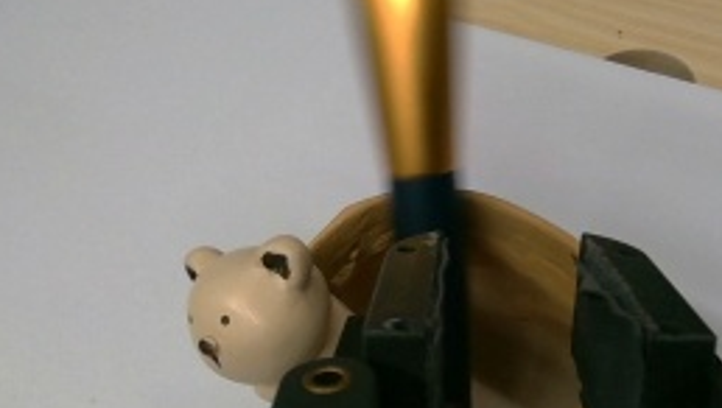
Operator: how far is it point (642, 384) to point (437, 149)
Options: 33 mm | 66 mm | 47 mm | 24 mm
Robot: 66 mm
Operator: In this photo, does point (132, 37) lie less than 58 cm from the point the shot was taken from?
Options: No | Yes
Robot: Yes
